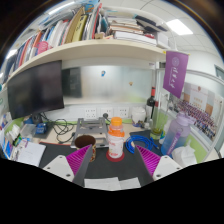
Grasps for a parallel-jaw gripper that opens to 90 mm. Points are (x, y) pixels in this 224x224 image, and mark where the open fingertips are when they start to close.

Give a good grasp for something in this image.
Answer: [[105, 126], [125, 124]]

